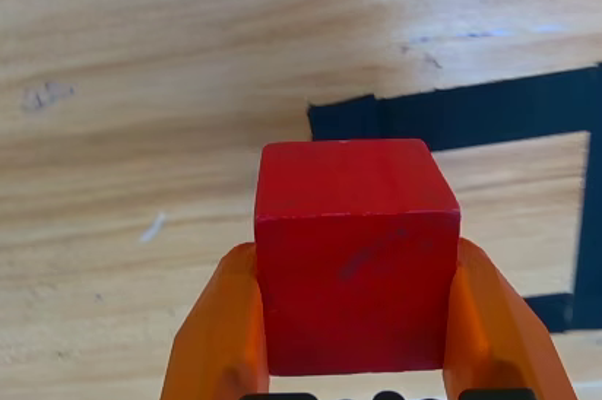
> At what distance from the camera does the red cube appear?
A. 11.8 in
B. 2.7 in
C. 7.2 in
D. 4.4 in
D
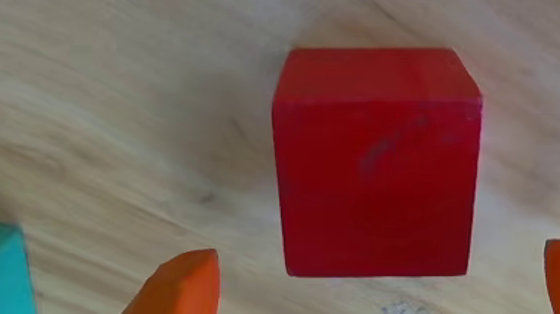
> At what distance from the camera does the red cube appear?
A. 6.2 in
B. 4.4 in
B
